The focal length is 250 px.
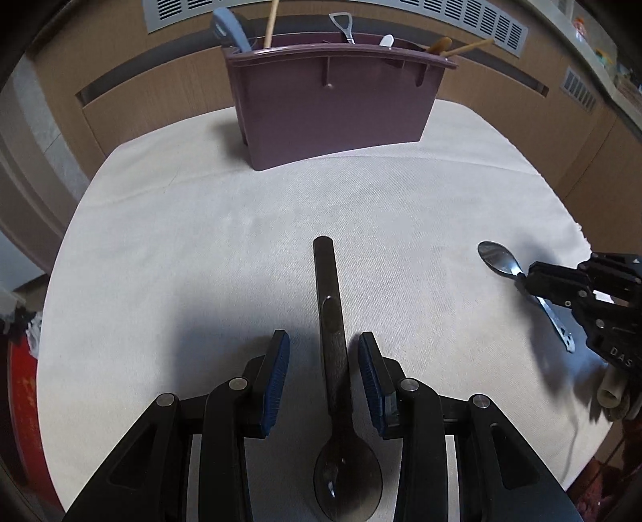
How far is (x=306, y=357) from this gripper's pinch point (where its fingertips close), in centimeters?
1.5

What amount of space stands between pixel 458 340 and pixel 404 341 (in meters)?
0.036

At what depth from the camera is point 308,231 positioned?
0.521 feet

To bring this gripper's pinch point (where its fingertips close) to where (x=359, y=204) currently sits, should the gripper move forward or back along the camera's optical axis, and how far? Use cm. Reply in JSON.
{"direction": "forward", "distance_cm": 4.2}

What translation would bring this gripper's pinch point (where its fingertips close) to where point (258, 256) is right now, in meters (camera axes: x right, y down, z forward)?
(-0.039, -0.044, 0.018)

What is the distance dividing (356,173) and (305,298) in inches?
4.55

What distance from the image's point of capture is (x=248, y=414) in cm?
6.8

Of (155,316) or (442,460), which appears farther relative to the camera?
(155,316)

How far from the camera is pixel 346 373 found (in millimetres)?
116

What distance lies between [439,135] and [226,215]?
25.2cm

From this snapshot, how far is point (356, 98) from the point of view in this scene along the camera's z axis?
0.157m

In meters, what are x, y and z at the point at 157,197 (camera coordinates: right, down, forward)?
(-0.142, -0.064, 0.173)

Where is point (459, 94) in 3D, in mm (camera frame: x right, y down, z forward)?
(240, -308, 299)

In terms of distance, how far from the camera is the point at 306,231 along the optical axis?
0.521ft

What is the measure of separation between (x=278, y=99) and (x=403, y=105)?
0.374ft

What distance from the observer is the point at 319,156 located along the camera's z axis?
0.201 metres

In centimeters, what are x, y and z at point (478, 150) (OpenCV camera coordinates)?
(19.1, -14.7, 23.1)

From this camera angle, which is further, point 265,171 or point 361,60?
point 265,171

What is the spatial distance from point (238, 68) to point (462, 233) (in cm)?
19.3

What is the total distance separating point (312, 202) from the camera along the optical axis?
0.565ft

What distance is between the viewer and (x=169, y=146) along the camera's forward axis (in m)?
0.214

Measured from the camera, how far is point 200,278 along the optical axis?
5.49 inches

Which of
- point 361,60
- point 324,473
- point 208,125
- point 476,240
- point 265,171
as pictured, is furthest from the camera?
point 208,125

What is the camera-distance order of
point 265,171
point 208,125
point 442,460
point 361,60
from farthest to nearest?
point 208,125
point 265,171
point 361,60
point 442,460

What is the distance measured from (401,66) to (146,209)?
0.783ft

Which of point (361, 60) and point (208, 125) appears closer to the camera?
point (361, 60)

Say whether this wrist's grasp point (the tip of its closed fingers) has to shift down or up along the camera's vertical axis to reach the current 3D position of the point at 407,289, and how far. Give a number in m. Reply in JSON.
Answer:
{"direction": "up", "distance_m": 0.024}
